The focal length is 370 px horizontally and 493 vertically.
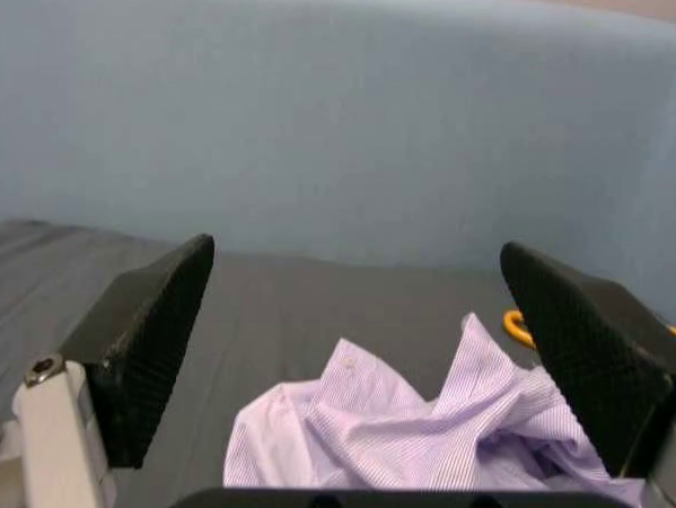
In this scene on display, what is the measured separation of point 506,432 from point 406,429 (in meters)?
0.085

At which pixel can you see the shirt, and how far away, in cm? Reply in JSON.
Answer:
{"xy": [420, 427], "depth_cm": 28.4}

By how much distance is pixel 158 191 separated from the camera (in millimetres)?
662

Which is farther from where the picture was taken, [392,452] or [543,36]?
[543,36]

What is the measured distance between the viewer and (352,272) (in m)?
0.606

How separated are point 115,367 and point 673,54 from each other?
84.2 cm

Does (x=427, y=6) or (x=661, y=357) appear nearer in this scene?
(x=661, y=357)

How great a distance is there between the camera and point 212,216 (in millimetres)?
682

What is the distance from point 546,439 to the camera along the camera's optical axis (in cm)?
29.6

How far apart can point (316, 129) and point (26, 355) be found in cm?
46.4

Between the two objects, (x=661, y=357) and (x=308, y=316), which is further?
(x=308, y=316)

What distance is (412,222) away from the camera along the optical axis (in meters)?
0.697

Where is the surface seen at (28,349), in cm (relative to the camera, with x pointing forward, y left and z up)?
(39.2, 34.3, -7.9)

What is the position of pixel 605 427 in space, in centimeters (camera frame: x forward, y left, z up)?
(8.6, -6.2, -3.0)

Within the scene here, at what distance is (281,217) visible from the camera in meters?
0.686

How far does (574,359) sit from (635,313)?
15 millimetres

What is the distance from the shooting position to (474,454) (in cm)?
26.8

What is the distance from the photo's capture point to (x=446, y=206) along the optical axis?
688 mm
